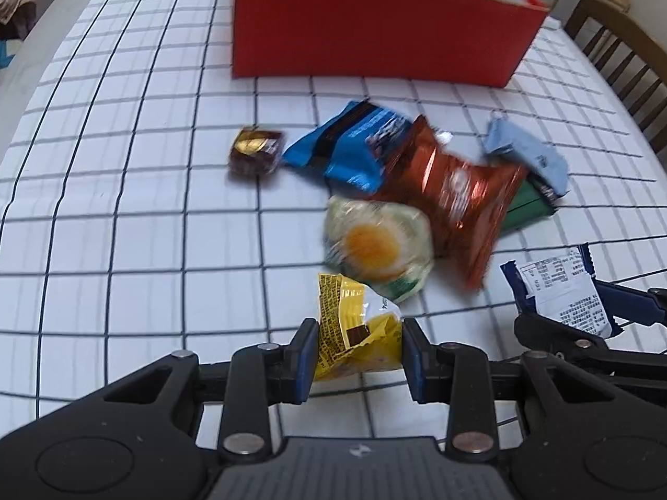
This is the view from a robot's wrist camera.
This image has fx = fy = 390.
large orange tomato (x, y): No large orange tomato visible
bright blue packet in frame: Yes
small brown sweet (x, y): x=255, y=151
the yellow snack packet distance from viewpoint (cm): 14
